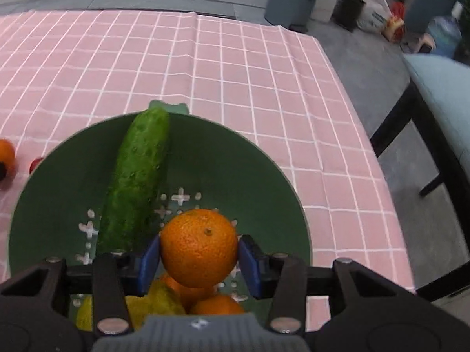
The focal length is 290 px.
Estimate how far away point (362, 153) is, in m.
0.343
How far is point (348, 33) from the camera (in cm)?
155.6
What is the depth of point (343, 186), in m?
0.307
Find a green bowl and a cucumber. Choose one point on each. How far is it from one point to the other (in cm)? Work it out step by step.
Green bowl: pixel (55, 190), depth ≈ 19.9 cm
Cucumber: pixel (137, 182), depth ≈ 19.4 cm
Offset across the image ≈ 6.6 cm
Depth offset = 19.9 − 19.4 = 0.5 cm
Straight-line distance = √(offset across the image² + depth offset²) = √(6.6² + 0.5²) = 6.6 cm
